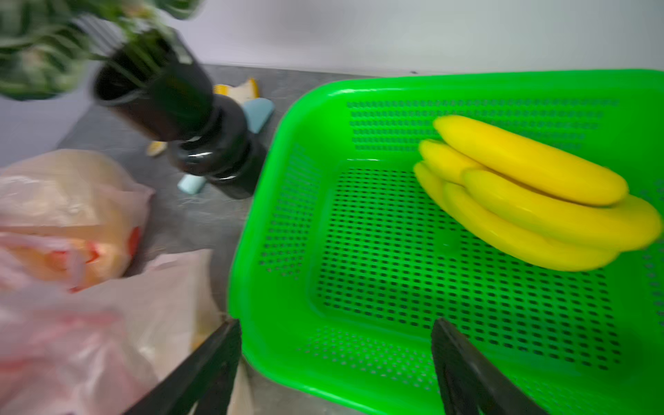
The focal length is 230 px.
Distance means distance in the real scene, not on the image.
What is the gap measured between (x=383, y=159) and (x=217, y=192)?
25.9 centimetres

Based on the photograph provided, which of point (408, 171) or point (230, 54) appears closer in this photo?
point (408, 171)

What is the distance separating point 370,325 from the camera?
241mm

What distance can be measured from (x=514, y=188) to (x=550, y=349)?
0.458 ft

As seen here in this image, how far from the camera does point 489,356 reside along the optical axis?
0.692 feet

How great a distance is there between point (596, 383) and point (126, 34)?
0.437m

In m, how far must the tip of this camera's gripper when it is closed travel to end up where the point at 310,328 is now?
0.143

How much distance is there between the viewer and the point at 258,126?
0.384 meters

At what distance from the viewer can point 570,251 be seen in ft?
0.580

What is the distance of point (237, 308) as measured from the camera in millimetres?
188

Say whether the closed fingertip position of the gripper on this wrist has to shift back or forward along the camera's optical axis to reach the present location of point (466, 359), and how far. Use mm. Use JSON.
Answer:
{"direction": "back", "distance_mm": 23}

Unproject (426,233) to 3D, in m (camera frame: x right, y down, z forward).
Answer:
(0.106, 0.034, 0.267)

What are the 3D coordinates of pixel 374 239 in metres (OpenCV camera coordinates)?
(0.048, 0.042, 0.277)

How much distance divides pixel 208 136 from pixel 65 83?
0.130m

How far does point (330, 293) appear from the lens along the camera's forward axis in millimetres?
264

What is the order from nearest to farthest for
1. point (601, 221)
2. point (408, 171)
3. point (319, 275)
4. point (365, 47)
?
point (601, 221) → point (319, 275) → point (408, 171) → point (365, 47)

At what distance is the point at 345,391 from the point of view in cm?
15.1

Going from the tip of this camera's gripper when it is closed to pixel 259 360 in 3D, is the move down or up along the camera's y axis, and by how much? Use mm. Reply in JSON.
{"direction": "down", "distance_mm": 57}

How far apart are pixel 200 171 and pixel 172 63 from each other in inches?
4.40

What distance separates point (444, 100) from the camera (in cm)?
23.7

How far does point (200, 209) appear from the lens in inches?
14.15

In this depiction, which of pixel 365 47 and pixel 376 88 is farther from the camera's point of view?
pixel 365 47

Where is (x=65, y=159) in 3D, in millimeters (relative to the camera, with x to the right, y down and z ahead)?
(-345, -50, 298)

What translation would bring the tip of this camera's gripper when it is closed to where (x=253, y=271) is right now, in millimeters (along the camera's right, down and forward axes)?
(-71, 6, 107)

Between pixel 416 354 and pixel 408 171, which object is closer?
pixel 416 354

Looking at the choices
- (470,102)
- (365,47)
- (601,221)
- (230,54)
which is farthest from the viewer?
(230,54)

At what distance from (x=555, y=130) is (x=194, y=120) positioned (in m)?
0.361
